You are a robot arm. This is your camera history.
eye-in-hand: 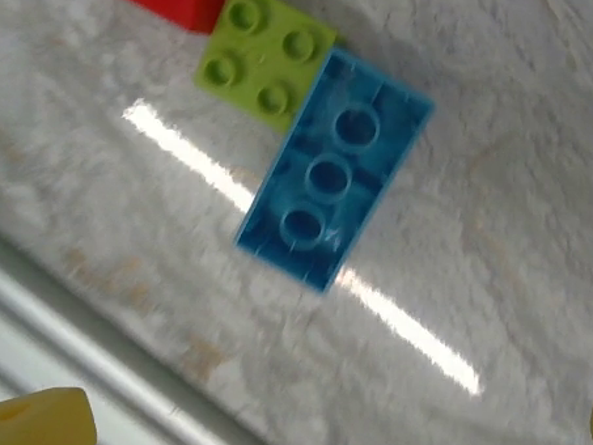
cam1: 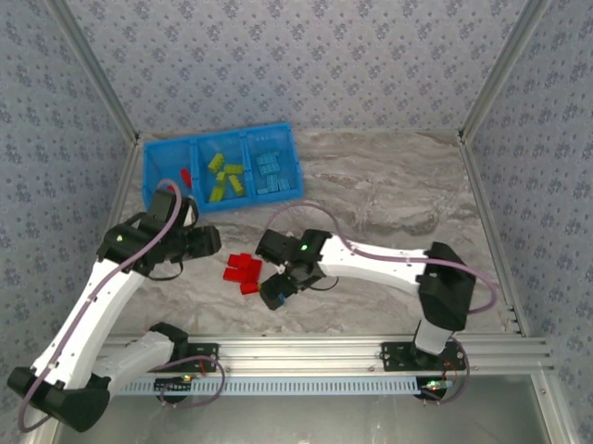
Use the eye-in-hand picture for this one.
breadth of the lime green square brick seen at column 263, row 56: 3.0 centimeters
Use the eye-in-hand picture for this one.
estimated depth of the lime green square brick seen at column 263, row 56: 13.9 centimeters
